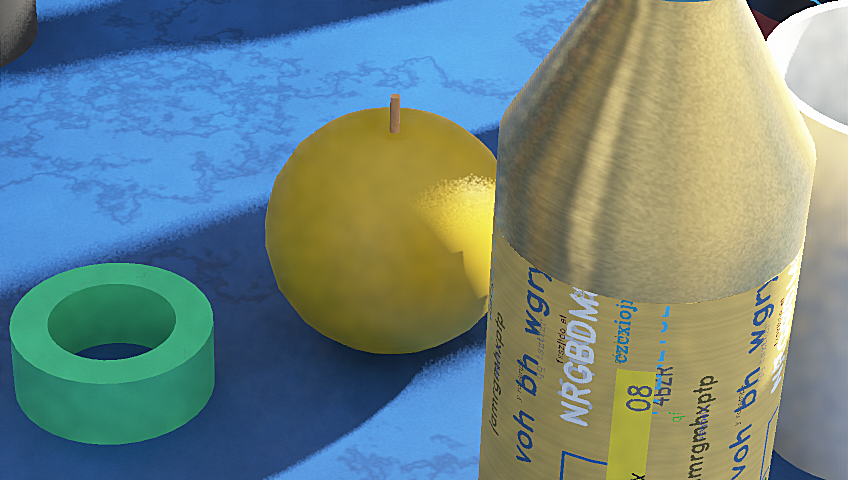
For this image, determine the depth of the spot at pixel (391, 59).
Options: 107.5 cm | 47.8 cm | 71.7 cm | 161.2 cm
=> 71.7 cm
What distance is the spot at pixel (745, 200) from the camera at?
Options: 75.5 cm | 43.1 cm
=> 43.1 cm
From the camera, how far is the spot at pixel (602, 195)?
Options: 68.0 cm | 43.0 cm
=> 43.0 cm
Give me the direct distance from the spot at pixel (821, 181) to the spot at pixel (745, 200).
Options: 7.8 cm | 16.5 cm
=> 7.8 cm
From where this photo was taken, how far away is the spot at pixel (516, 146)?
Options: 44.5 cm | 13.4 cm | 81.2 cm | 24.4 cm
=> 44.5 cm
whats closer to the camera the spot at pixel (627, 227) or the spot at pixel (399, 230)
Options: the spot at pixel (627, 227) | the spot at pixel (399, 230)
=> the spot at pixel (627, 227)
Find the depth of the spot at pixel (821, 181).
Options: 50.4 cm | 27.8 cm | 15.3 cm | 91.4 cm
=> 50.4 cm
